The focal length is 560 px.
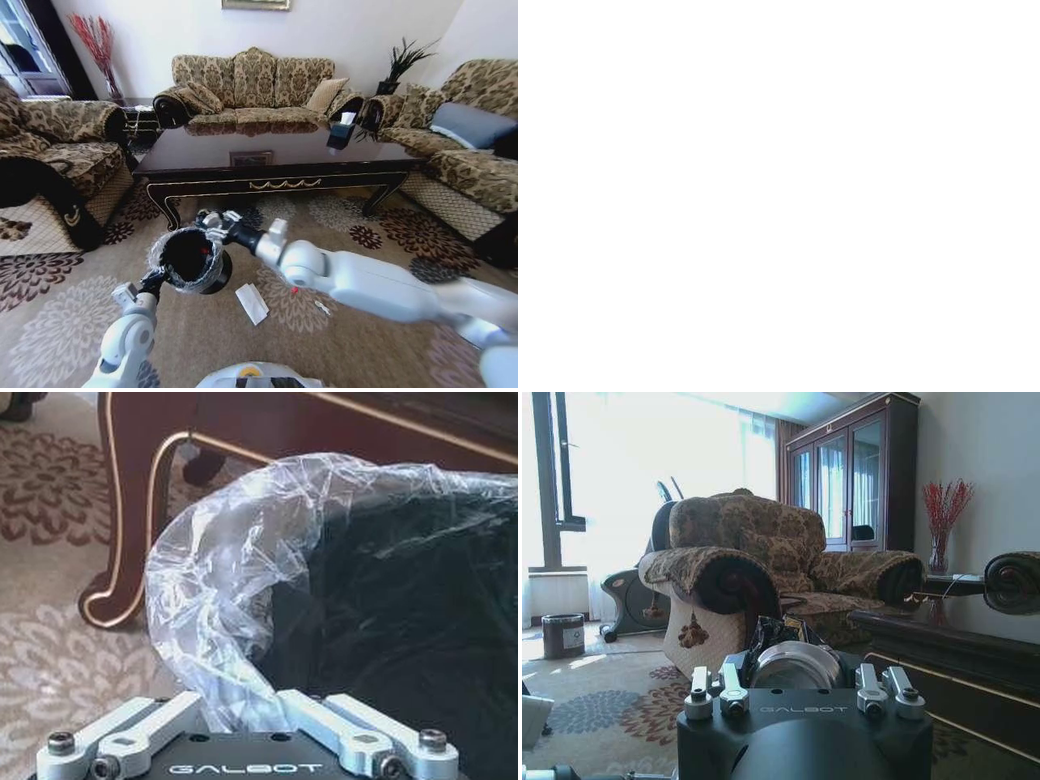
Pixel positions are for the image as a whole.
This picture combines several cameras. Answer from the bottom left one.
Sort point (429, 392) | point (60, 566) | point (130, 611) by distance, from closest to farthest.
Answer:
1. point (429, 392)
2. point (130, 611)
3. point (60, 566)

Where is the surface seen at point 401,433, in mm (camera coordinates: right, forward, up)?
(157, 629, 170)

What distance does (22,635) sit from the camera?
0.716m

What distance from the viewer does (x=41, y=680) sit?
662 millimetres

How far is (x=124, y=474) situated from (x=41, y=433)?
0.805 meters

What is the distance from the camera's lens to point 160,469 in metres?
0.676

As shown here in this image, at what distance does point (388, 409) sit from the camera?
2.025ft

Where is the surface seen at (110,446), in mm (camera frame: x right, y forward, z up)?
(-182, 663, 172)

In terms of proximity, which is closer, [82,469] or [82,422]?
[82,469]

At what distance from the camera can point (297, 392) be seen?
61.6cm

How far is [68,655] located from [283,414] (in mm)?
409

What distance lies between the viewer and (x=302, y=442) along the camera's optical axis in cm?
64.3

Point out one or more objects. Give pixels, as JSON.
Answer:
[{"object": "trash bin", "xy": [450, 633]}]

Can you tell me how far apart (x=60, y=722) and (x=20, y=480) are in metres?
0.658

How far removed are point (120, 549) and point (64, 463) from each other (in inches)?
24.50

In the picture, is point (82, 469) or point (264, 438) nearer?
point (264, 438)

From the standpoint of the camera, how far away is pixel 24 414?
4.440 feet

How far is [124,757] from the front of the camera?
0.131m
